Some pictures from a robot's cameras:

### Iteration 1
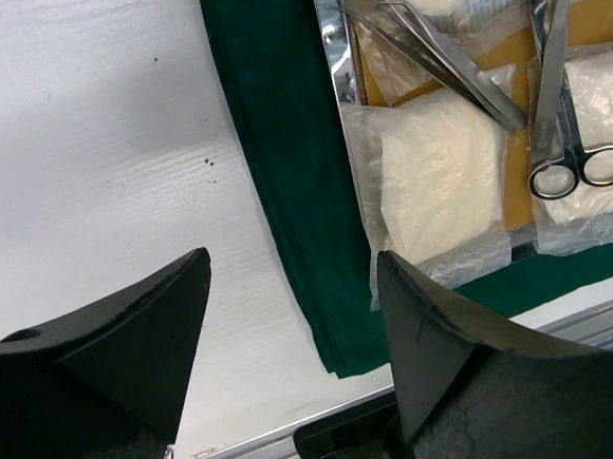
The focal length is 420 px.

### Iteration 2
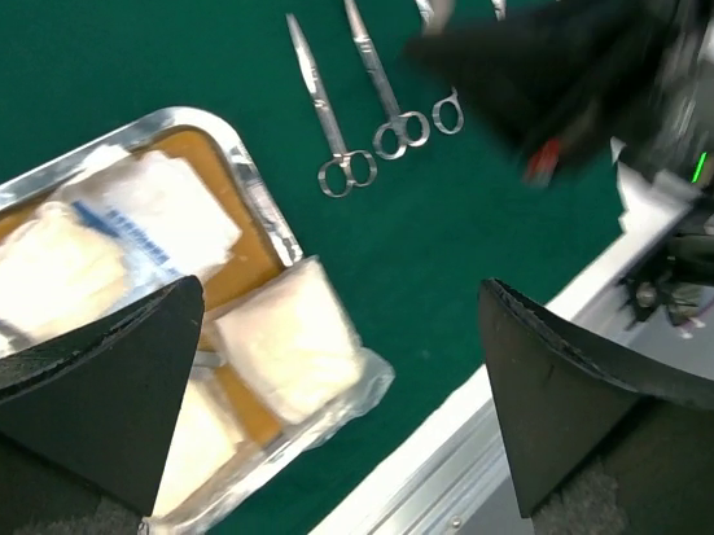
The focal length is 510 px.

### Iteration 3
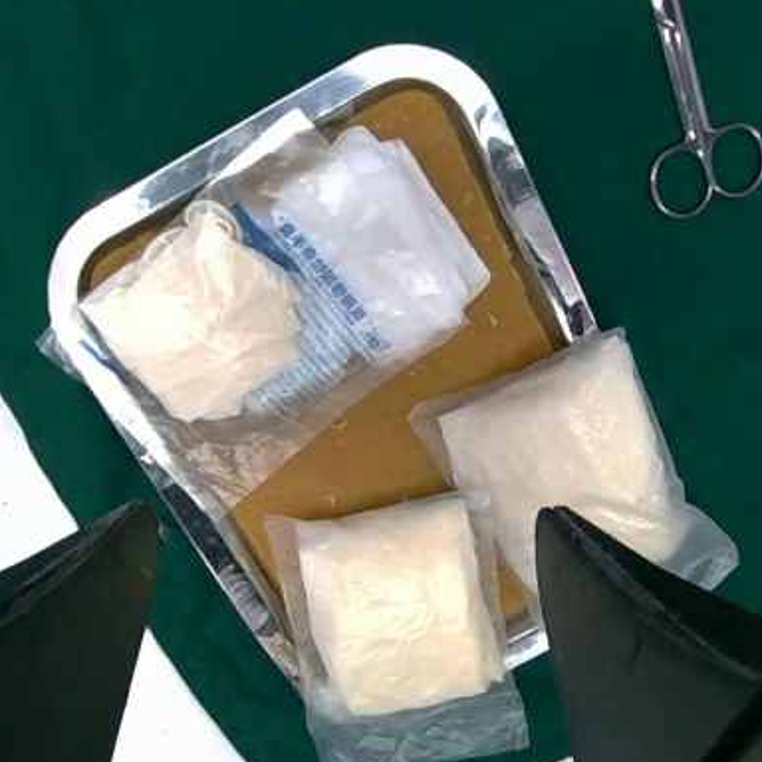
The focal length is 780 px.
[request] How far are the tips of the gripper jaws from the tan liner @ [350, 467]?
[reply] I estimate 18.4 centimetres.
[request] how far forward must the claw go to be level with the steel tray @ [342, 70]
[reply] 19.6 centimetres from the fingertips.
